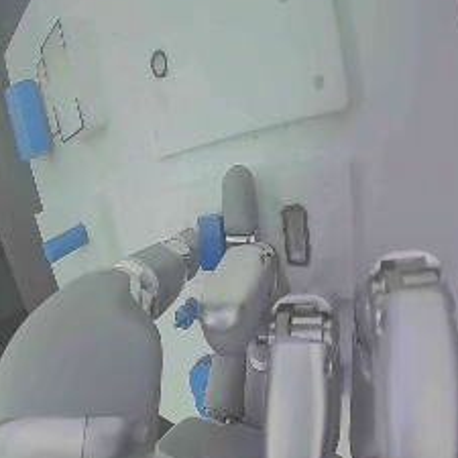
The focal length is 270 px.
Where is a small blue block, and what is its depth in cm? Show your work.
Pixel: (25, 106)
Opposite edges: (18, 82), (37, 154)
Span in the image = √((37 - 18)² + (154 - 82)²) = 74 px
Physical span ≈ 6.3 cm
Distance from the camera = focal length · physical span / span in the image = 270 · 6.3 / 74 = 23.0 cm
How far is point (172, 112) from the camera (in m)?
0.139
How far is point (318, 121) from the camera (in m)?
0.103
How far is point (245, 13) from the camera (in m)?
0.098
